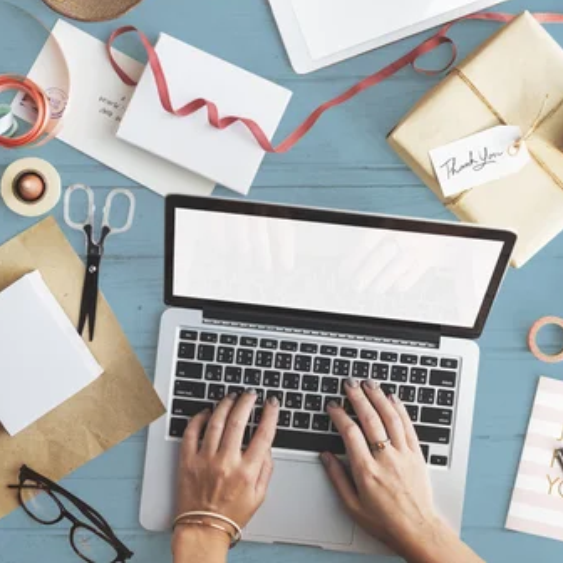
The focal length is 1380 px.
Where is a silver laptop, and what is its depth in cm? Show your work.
Location: (319, 340)
Opposite edges: (158, 391), (496, 290)
Size in pixels = √((496 − 158)² + (391 − 290)²) = 353 px
True size ≈ 33.3 cm
Distance from the camera = focal length × true size / size in pixels = 1380 × 33.3 / 353 = 130.2 cm
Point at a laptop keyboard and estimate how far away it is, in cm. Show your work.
Location: (310, 386)
Opposite edges: (176, 372), (454, 399)
Size in pixels = √((454 − 176)² + (399 − 372)²) = 279 px
True size ≈ 26.6 cm
Distance from the camera = focal length × true size / size in pixels = 1380 × 26.6 / 279 = 131.6 cm
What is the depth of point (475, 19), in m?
1.330
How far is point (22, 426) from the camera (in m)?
1.286
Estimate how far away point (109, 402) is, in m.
1.313
